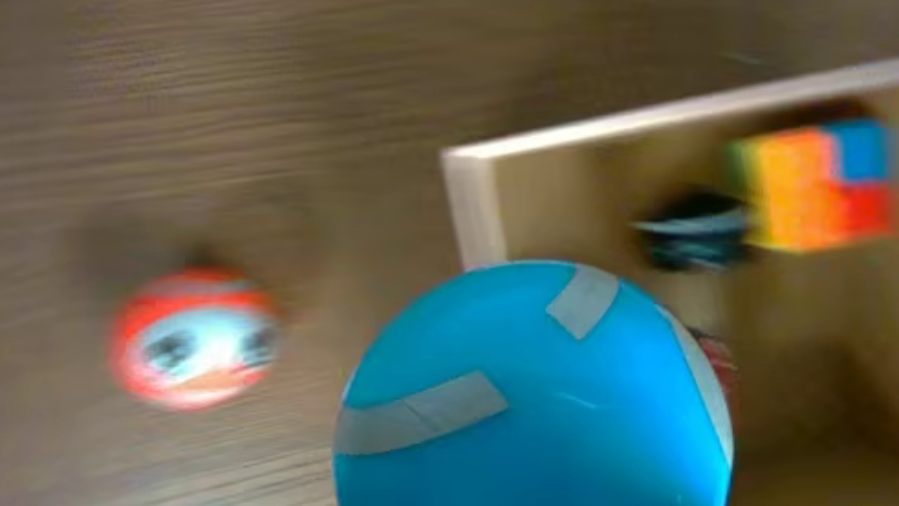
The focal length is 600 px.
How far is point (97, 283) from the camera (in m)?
0.280
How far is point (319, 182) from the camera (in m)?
0.285
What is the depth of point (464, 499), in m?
0.066
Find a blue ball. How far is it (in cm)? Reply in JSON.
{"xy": [533, 439], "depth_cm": 6.7}
